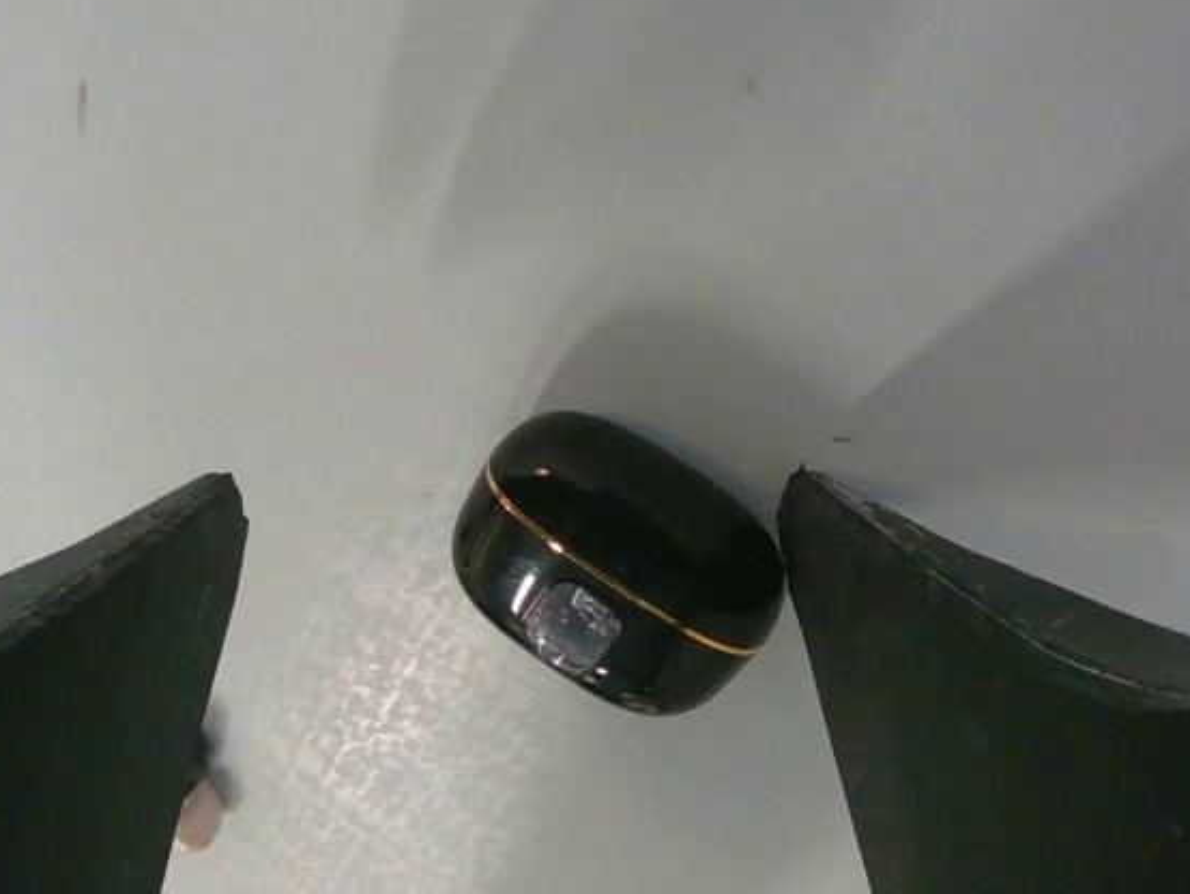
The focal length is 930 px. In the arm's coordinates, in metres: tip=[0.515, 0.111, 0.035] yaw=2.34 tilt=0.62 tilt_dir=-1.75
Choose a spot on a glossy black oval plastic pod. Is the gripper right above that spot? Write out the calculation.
Glossy black oval plastic pod: pixel (617, 561)
Where the gripper would land: (511, 488)
Error right in the image ~ 0.021 m
Error up in the image ~ -0.003 m
Image right, in the arm's axes = (cos(yaw), sin(yaw)) = (cos(2.34), sin(2.34)) = (-0.696, 0.718)
Image up, in the arm's axes = (-sin(yaw), cos(yaw)) = (-0.718, -0.696)
Move = error right * image right + error up * image up = 0.021 * (-0.696, 0.718) + (-0.003) * (-0.718, -0.696) = (-0.012, 0.017) m
Goal = tip + move = (0.515, 0.111) + (-0.012, 0.017) = (0.503, 0.128) m
Length of the move = sqrt((-0.012)**2 + 0.017**2) = 0.021 m
Lined up (within 0.02 m)? 0.021 >= 0.02, so no
